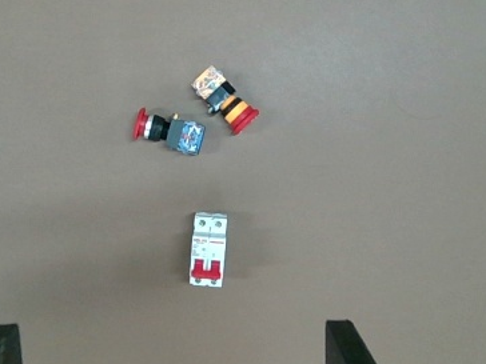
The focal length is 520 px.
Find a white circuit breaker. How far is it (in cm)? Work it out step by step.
Location: (211, 224)
Edges: (206, 286), (210, 214)
Apparent size = √((210 − 206)² + (286 − 214)²) = 72 px
True size ≈ 7.6 cm
Depth = focal length × true size / apparent size = 520 × 7.6 / 72 = 54.9 cm
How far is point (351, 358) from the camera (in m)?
0.125
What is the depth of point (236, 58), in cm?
59.5
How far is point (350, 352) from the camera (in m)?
0.128
